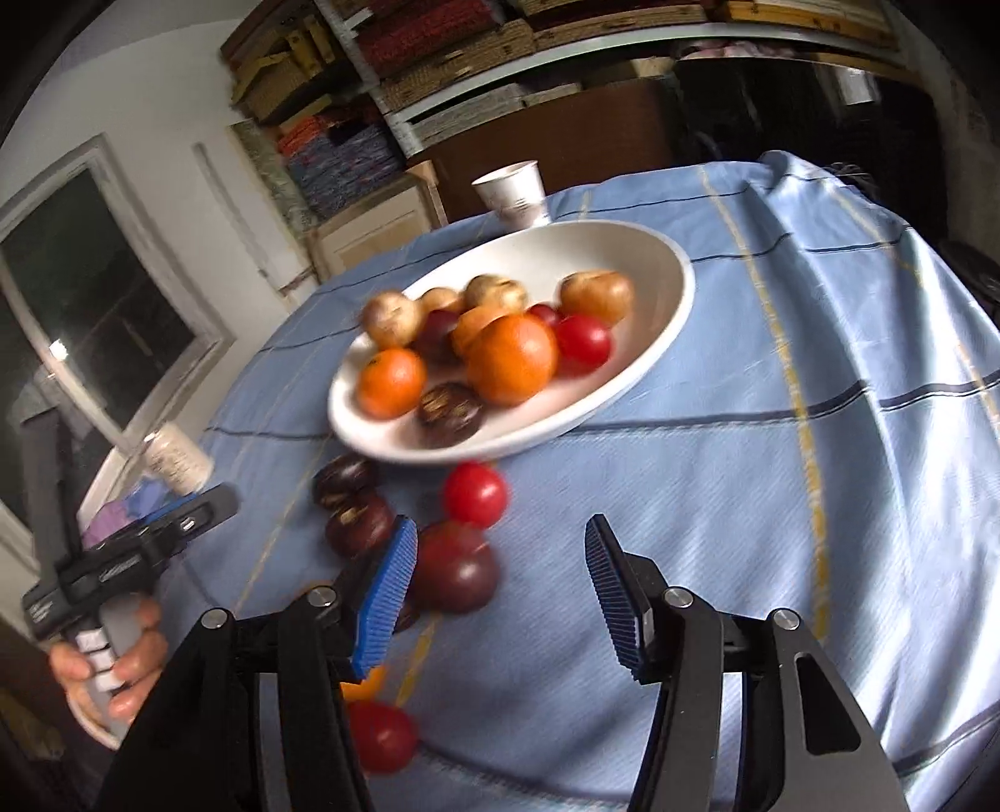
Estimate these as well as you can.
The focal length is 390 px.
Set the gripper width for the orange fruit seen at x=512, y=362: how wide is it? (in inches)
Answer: ~1.9 inches
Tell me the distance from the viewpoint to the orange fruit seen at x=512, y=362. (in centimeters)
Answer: ~18.2 centimeters
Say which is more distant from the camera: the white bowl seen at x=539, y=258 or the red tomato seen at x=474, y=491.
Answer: The white bowl
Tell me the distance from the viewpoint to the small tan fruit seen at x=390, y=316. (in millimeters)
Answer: ~236 millimeters
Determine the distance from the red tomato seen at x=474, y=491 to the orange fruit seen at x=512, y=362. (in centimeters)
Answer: ~6.4 centimeters
